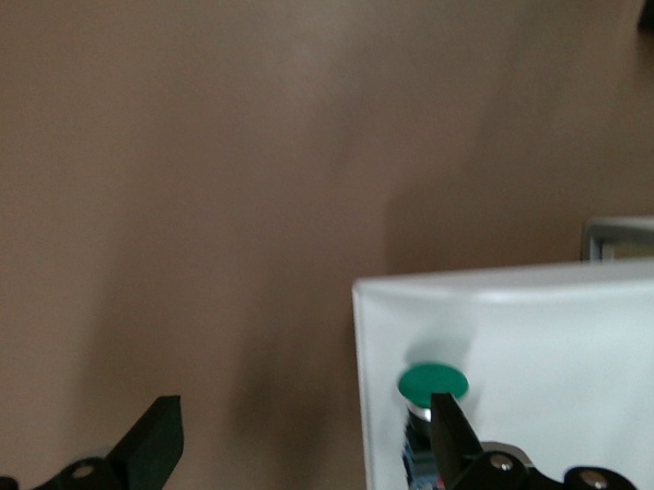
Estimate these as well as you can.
Operator: Which object lies further away from the lens, the point at x=117, y=451 or the point at x=584, y=308? Answer in JSON.
Robot: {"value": "point at x=584, y=308"}
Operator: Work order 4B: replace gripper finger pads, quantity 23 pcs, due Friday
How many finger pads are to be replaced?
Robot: 23 pcs
Operator: What's the extra depth of the point at x=233, y=423 beyond the spot at x=432, y=383? [centimeters] Answer in JSON.
Robot: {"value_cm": 13.0}
Operator: Pick the farther one: the point at x=507, y=308 or the point at x=603, y=251. Answer in JSON.
Robot: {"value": "point at x=603, y=251"}
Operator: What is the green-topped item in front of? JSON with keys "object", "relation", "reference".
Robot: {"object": "green-topped item", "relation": "in front of", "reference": "white surface"}
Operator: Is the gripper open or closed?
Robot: Open
Operator: Camera-to-point at x=126, y=70 range? [centimeters] Answer in JSON.
Robot: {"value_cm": 30.1}
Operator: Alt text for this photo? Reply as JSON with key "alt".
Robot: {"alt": "Black gripper fingers near a round green-topped item in front of a white surface, with a brown wall behind"}
